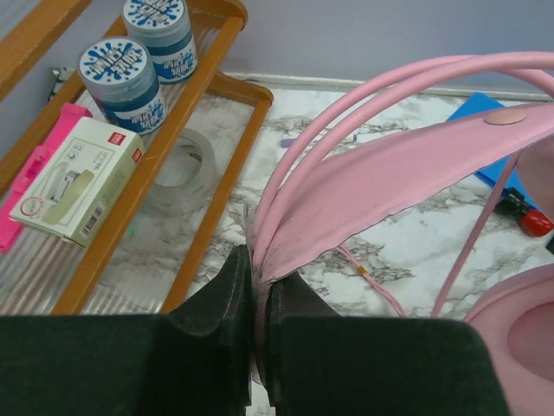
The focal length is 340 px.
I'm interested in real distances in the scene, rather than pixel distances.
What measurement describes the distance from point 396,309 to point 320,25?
43.0 centimetres

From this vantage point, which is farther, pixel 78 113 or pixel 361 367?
pixel 78 113

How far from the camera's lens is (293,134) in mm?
556

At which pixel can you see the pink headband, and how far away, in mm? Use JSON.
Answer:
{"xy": [389, 173], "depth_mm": 108}

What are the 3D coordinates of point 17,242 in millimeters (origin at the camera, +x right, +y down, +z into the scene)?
(-234, 27, 299)

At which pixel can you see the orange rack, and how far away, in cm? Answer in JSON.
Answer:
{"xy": [203, 208], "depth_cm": 47.9}

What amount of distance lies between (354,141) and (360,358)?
0.553 meters

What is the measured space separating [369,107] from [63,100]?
37.5 centimetres

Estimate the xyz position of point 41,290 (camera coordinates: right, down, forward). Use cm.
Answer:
(-20.2, 6.6, 28.4)

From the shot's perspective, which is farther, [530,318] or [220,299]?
[530,318]

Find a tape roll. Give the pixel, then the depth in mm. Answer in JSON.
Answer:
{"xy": [177, 169], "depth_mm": 490}

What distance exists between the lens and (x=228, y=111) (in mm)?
565

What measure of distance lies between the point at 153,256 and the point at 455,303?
412 millimetres

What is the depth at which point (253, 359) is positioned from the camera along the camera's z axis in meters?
0.097

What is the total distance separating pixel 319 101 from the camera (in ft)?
1.933

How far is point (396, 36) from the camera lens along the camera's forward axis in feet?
1.744

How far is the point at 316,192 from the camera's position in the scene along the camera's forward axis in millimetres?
115

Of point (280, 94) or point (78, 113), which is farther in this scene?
point (280, 94)

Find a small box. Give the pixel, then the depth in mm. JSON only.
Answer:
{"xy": [82, 178], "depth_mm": 291}

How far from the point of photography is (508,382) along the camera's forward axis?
183 millimetres

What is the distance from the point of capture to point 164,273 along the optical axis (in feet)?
1.470
